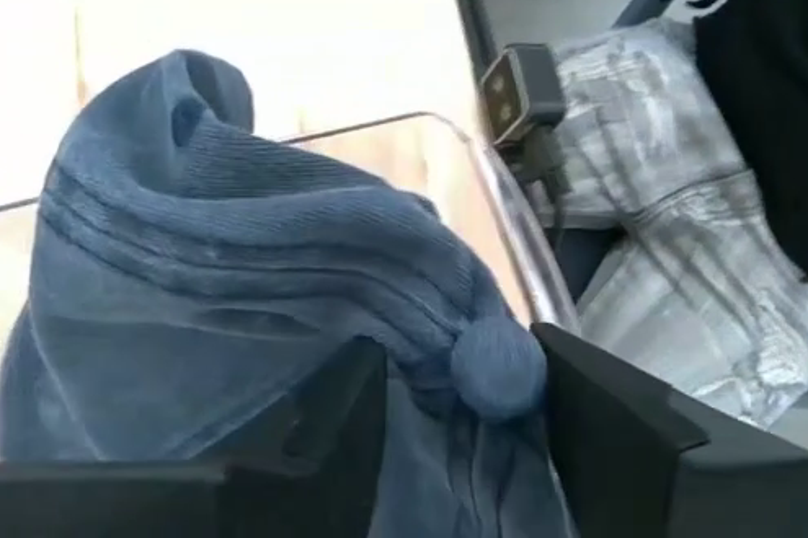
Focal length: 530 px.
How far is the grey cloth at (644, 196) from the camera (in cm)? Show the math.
Actual size: about 43.9 cm
Opposite edges: (561, 47), (771, 421)
Size in the image = sqrt((771 - 561)^2 + (421 - 47)^2) = 429 px
Distance = focal length * actual size / size in the image = 530 * 43.9 / 429 = 54.2 cm
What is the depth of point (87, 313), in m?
0.127
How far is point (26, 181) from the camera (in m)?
0.273
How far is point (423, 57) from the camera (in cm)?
33.8
